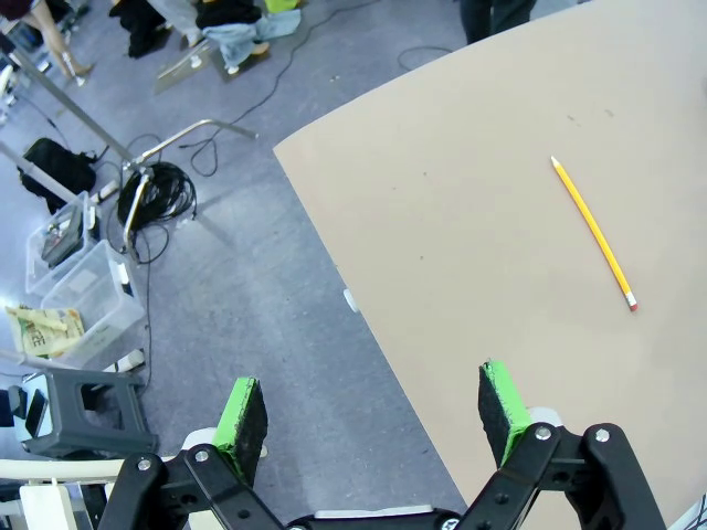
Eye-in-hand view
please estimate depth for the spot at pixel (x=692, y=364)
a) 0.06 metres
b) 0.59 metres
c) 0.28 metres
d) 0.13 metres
c)
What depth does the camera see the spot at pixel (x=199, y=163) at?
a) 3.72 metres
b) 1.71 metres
b)
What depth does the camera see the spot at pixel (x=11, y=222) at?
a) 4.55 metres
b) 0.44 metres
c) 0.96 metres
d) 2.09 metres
d)
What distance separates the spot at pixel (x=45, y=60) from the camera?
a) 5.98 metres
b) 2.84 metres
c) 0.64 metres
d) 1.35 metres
b)
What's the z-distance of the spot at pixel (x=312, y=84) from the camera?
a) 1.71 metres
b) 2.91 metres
a)
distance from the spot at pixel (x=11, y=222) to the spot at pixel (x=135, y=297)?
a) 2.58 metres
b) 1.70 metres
b)
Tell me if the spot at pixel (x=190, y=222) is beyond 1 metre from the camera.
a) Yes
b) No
a)
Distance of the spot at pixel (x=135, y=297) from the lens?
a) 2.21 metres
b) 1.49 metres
b)
